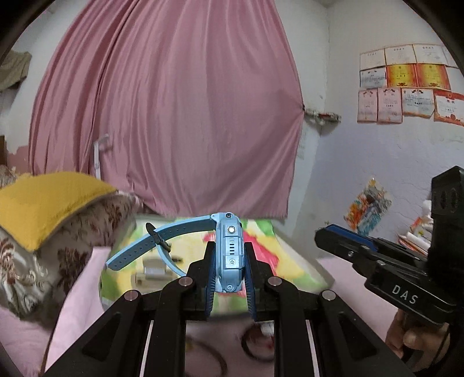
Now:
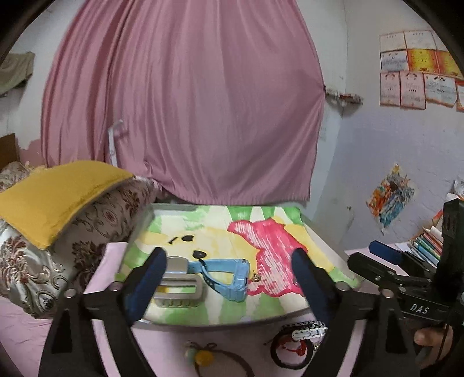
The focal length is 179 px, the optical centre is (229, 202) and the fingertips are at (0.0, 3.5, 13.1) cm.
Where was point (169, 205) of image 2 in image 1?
[149, 217]
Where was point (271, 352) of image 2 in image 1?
[242, 346]
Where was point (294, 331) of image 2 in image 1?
[263, 327]
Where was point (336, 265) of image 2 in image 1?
[307, 271]
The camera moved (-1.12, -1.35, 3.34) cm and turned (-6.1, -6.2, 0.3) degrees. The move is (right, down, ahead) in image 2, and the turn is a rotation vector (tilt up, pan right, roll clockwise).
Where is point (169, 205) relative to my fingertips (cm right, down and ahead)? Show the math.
Same point in image 1: (149, 217)
Lens distortion: small
Without the rotation = (149, 217) rotated by (6.1, 6.2, -0.3) degrees = (172, 198)
Disparity in y = 198 - 205 = -7 px, too small to triangulate
Depth: about 34.4 cm
Right of the camera: about -12.0 cm
Down from the camera: about 0.6 cm
From the fingertips = (right, down, depth) - fingertips = (-12.0, 0.6, 34.4) - (0.0, 3.5, 13.1) = (-12.0, -2.9, 21.3) cm
Between the fingers? no
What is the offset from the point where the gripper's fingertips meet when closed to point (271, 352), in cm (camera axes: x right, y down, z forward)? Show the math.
Same point in image 1: (242, 346)
Lens distortion: too large to triangulate
Depth: about 13.7 cm
Right of the camera: about 4.5 cm
Down from the camera: about 16.2 cm
From the fingertips = (right, down, depth) - fingertips = (4.5, 16.2, 13.7) - (0.0, 3.5, 13.1) = (4.5, 12.7, 0.6) cm
Between the fingers? no
